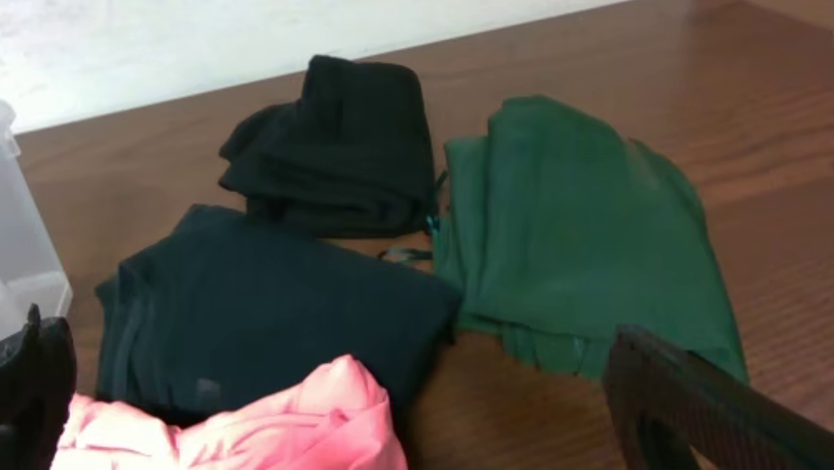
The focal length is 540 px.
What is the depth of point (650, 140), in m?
0.407
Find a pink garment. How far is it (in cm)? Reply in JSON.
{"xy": [318, 425], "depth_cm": 20.7}
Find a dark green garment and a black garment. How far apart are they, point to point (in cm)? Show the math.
Dark green garment: pixel (573, 252), depth ≈ 26.2 cm
Black garment: pixel (330, 152), depth ≈ 35.6 cm
Difference across the image ≈ 13.0 cm
Depth difference = 35.6 - 26.2 = 9.4 cm
Straight-line distance = sqrt(difference across the image^2 + depth difference^2) = sqrt(13.0^2 + 9.4^2) = 16.0 cm
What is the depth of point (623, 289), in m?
0.249
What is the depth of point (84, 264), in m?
0.394
